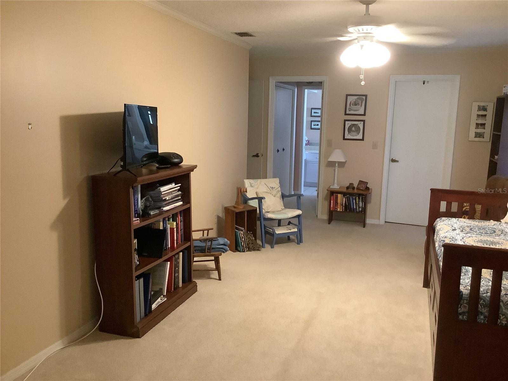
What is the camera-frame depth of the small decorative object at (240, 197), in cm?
522.9
